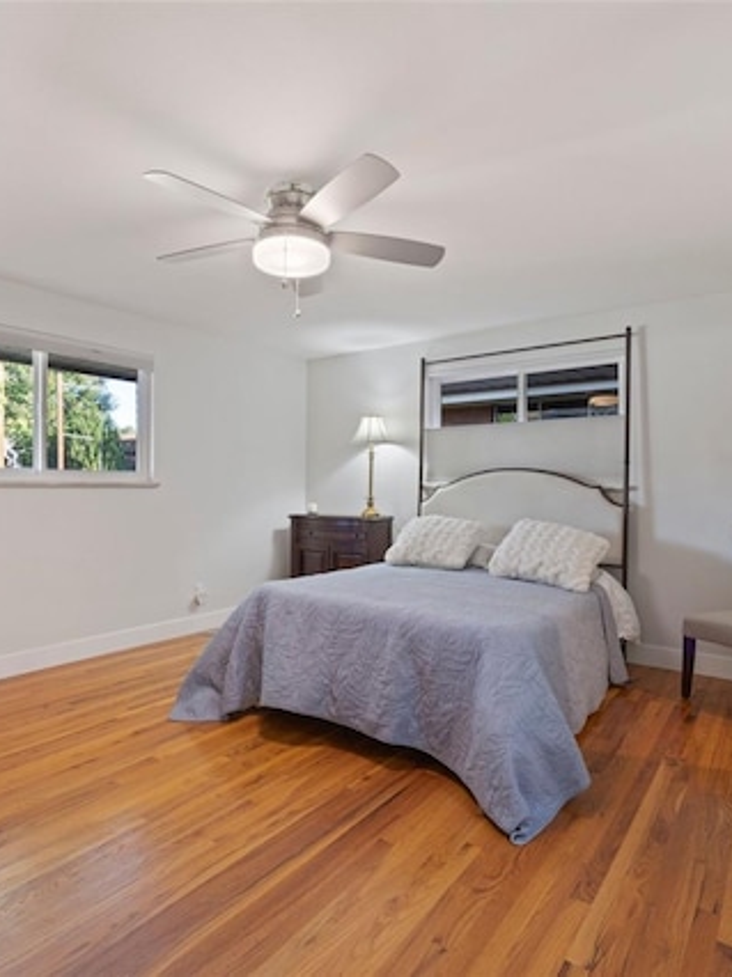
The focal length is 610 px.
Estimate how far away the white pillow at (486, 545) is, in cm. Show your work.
Endpoints: (494, 523), (483, 569)
Actual size ≈ 31.4 cm
Size in the image = √((494 - 483)² + (569 - 523)²) = 47 px
Depth = focal length × actual size / size in the image = 610 × 31.4 / 47 = 407.5 cm
